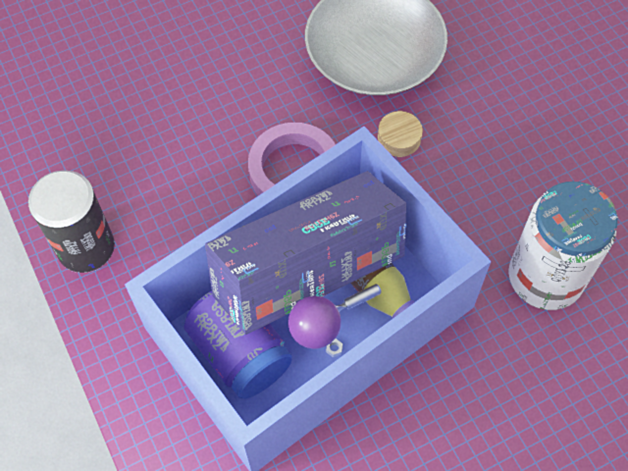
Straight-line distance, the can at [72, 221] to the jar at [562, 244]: 0.487 m.
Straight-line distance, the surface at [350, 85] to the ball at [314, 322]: 0.367 m.
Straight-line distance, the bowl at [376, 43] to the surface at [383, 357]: 0.444 m.
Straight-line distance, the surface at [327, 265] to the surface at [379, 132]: 0.246 m.
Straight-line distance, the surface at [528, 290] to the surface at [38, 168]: 0.584 m.
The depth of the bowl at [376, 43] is 1.203 m.
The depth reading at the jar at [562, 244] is 0.916 m.
